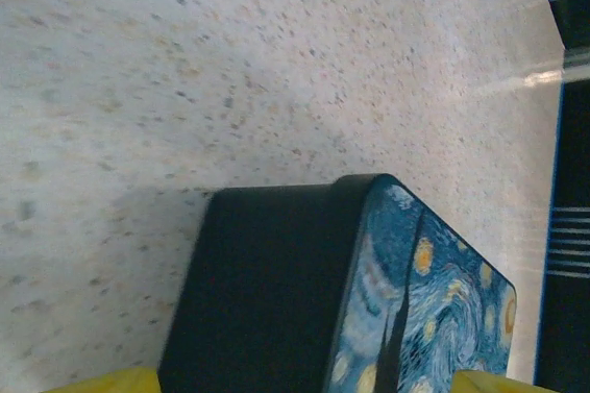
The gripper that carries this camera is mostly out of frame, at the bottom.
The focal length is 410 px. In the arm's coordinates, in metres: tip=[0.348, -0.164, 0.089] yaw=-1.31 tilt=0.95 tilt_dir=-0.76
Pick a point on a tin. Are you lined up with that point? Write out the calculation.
Tin: at (277, 346)
Where the gripper would land, going straight down: (141, 332)
Gap right in the picture ≈ 0.010 m
Gap up in the picture ≈ 0.005 m (measured in the arm's xy plane; from this camera angle, the point appears below the landing spot)
Picture right, in the arm's axes = (cos(yaw), sin(yaw)) = (cos(-1.31), sin(-1.31)) = (0.258, -0.966)
Picture up, in the arm's axes = (-sin(yaw), cos(yaw)) = (0.966, 0.258)
Move = gap right × picture right + gap up × picture up = 0.010 × (0.258, -0.966) + 0.005 × (0.966, 0.258) = (0.007, -0.008) m
Goal = tip + move = (0.348, -0.164) + (0.007, -0.008) = (0.355, -0.172) m
Length of the move = √(0.007² + (-0.008)²) = 0.011 m
Lined up (within 0.02 m)? 0.011 < 0.02, so yes
